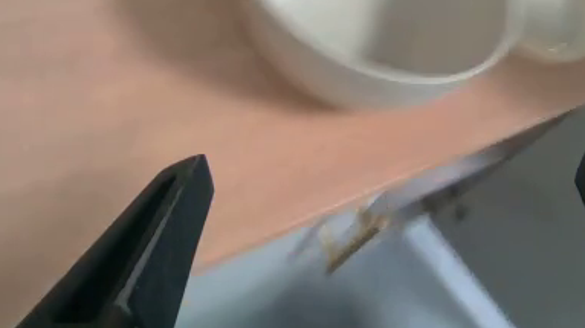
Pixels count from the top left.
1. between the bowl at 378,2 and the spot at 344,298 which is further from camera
The spot at 344,298.
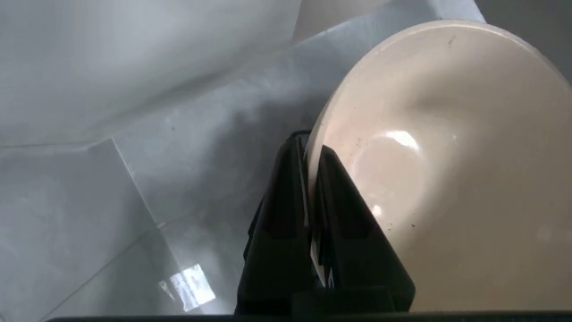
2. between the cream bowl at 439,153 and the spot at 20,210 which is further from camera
The spot at 20,210.
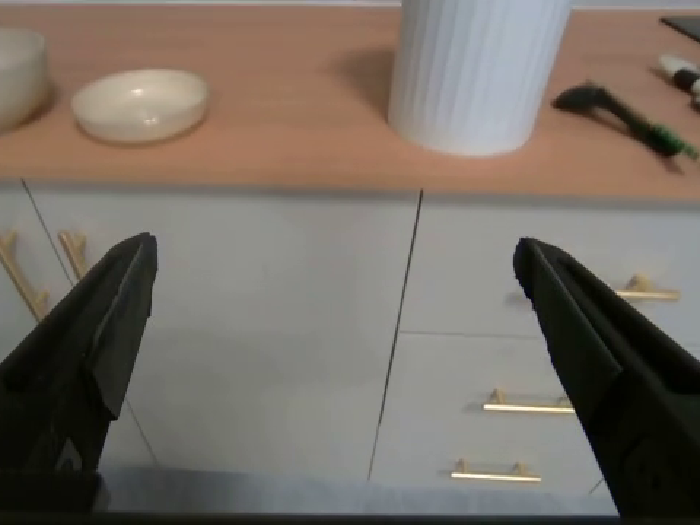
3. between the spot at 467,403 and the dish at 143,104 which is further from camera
The spot at 467,403.
